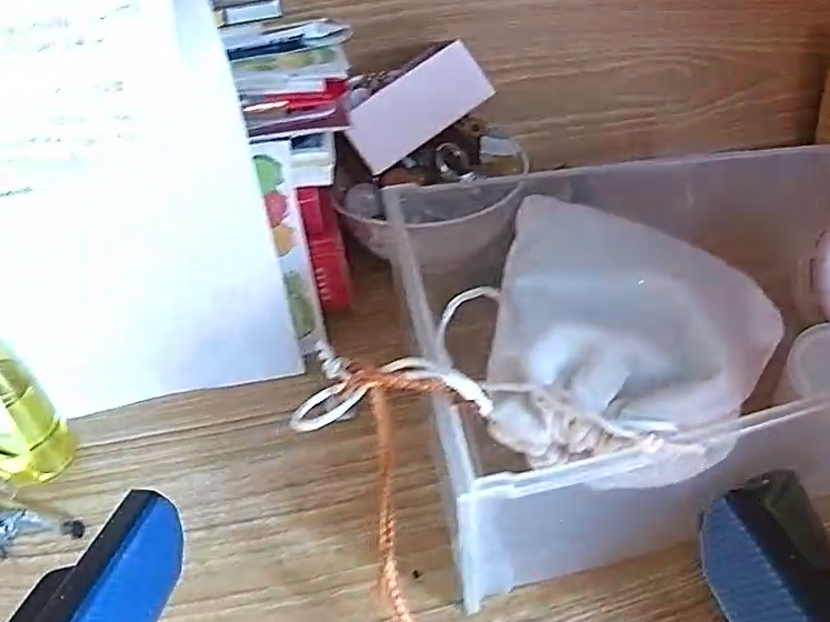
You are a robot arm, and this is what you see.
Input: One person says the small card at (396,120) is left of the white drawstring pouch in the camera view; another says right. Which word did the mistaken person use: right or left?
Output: right
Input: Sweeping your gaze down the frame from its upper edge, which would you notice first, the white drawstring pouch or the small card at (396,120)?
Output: the small card
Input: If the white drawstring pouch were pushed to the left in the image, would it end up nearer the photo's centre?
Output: yes
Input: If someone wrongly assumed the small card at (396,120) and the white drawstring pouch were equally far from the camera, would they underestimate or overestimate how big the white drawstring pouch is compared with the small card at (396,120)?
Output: overestimate
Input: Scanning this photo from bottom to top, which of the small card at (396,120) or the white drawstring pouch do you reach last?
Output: the small card
